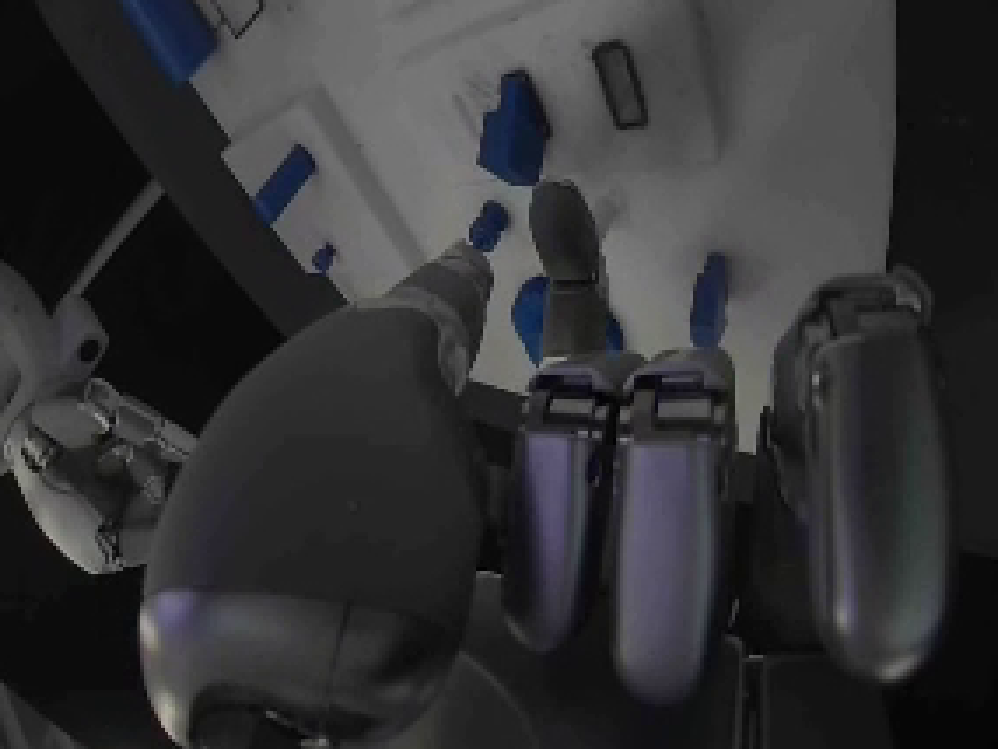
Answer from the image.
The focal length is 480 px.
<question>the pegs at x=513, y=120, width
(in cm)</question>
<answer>2.1 centimetres</answer>
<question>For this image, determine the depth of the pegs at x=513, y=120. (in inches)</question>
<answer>5.6 inches</answer>
